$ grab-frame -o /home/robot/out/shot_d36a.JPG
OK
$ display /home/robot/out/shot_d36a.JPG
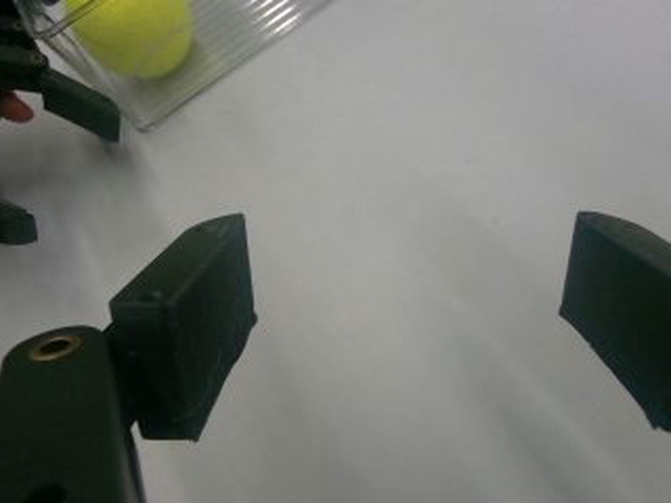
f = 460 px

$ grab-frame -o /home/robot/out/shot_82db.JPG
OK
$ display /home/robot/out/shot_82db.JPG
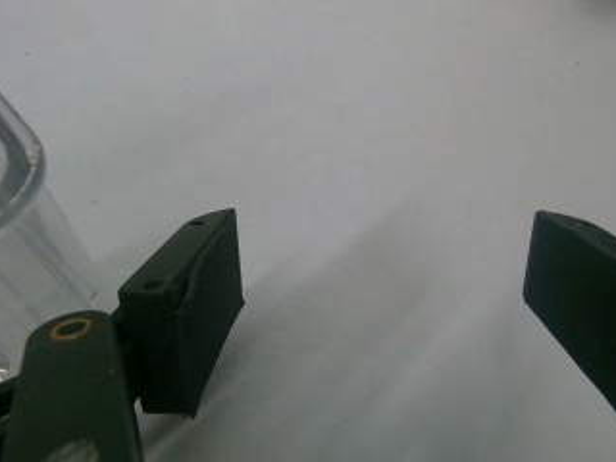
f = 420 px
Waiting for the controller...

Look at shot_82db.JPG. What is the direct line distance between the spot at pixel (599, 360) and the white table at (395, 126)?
I get 11.6 cm.
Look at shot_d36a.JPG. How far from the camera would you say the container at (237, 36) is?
That's 30.4 cm.
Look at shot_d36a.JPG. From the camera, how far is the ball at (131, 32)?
That's 26.2 cm.
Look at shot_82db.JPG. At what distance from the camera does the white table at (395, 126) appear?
Estimated at 16.7 cm.
